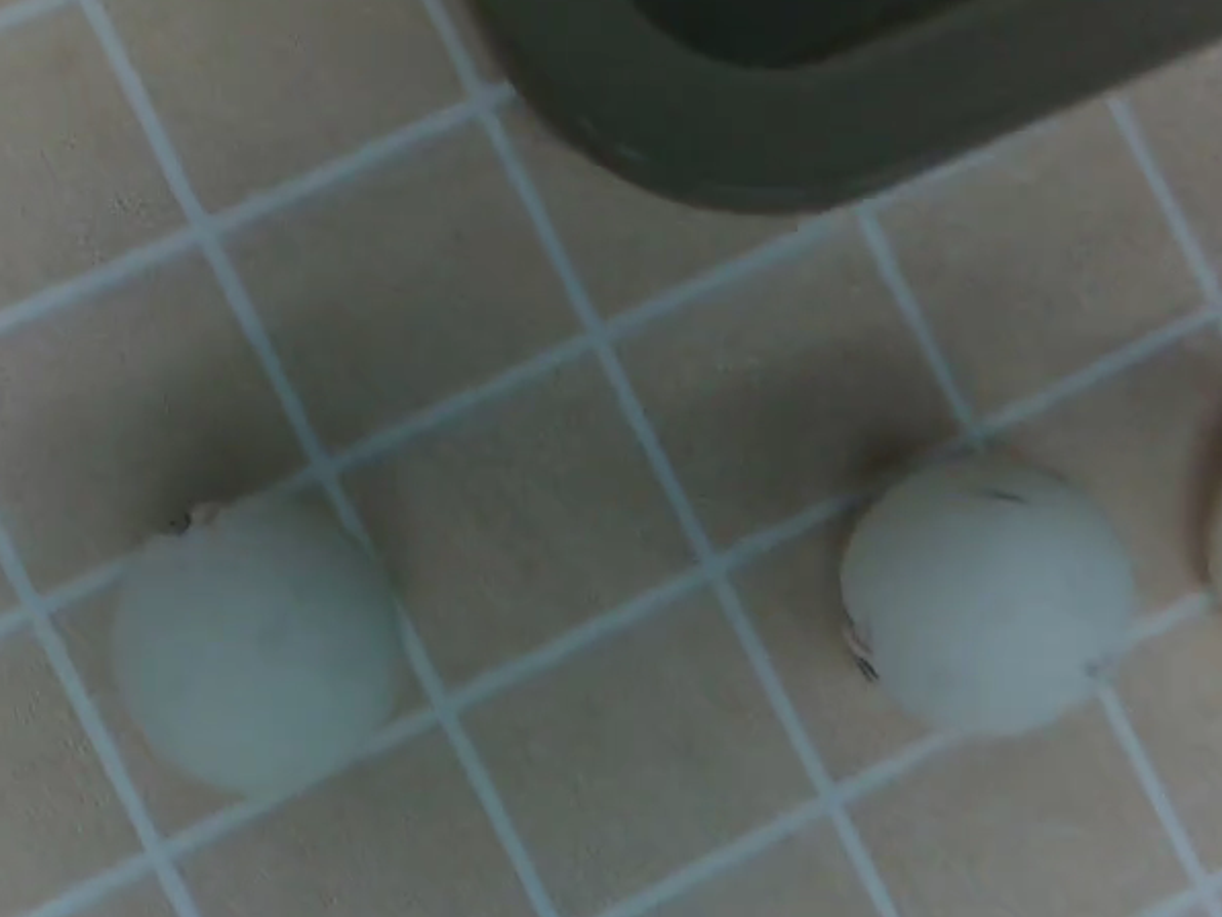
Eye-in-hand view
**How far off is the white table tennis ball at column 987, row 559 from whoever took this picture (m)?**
0.254

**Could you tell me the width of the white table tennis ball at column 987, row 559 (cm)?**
3.9

